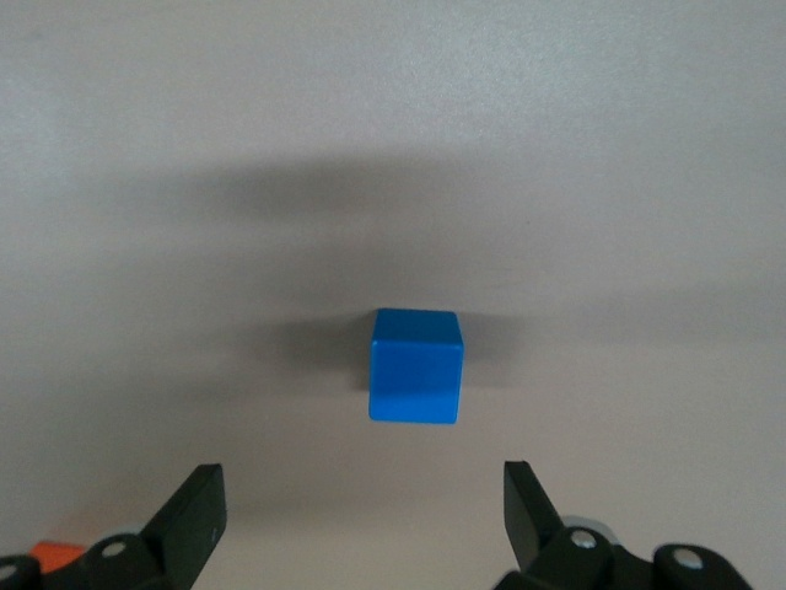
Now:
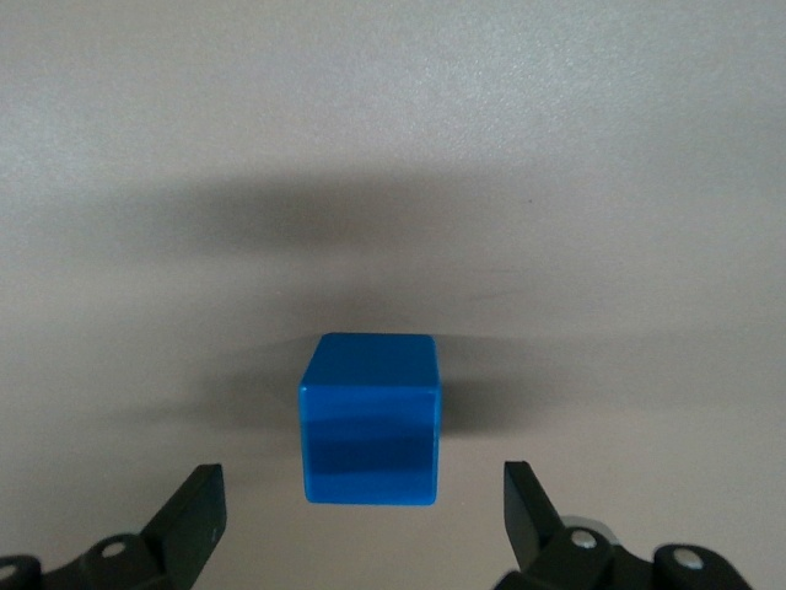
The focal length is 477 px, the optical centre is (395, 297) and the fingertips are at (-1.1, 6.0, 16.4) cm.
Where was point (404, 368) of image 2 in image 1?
[438, 330]
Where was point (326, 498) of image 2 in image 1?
[381, 417]
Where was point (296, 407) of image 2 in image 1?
[368, 354]
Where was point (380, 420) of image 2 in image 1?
[422, 365]
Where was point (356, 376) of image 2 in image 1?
[407, 335]
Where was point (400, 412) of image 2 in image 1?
[436, 360]
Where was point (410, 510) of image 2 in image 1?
[437, 427]
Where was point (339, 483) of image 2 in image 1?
[392, 407]
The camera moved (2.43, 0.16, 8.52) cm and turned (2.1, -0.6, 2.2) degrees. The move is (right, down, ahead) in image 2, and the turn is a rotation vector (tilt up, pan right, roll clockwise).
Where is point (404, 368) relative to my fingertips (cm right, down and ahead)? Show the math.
In image 1: (438, 330)
Lens distortion: small
Corrected for the turn = (438, 330) rotated by (-2.1, 0.6, -2.2) degrees = (445, 346)
Disparity in x = 445 − 404 = 41 px
Pixels from centre = 445 − 395 = 50 px
Depth = (focal length × move right − pixels from centre × move ahead) / disparity = (477 × 2.43 − 50 × 8.52) / 41 = (1159.11 − 426) / 41 = 733.11 / 41 = 17.9 cm
Right of the camera = (x − centre x) × depth / focal length = (404 − 395) × 17.9 / 477 = 0.3 cm
Down from the camera = (y − centre y) × depth / focal length = (368 − 297) × 17.9 / 477 = 2.7 cm
From the fingertips = (right, down, depth) − fingertips = (0.3, 2.7, 17.9) − (-1.1, 6.0, 16.4) = (1.4, -3.3, 1.5) cm
Would the fingertips close on that exact spot? no
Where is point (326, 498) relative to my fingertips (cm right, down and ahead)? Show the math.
In image 1: (381, 417)
Lens distortion: small
Corrected for the turn = (381, 417) rotated by (-2.1, 0.6, -2.2) degrees = (391, 436)
Disparity in x = 391 − 326 = 65 px
Pixels from centre = 391 − 395 = -4 px
Depth = (focal length × move right − pixels from centre × move ahead) / disparity = (477 × 2.43 − (-4) × 8.52) / 65 = (1159.11 − (-34.08)) / 65 = 1193.19 / 65 = 18.4 cm
Right of the camera = (x − centre x) × depth / focal length = (326 − 395) × 18.4 / 477 = -2.7 cm
Down from the camera = (y − centre y) × depth / focal length = (498 − 297) × 18.4 / 477 = 7.8 cm
From the fingertips = (right, down, depth) − fingertips = (-2.7, 7.8, 18.4) − (-1.1, 6.0, 16.4) = (-1.6, 1.8, 2.0) cm
Would the fingertips close on that exact spot? no
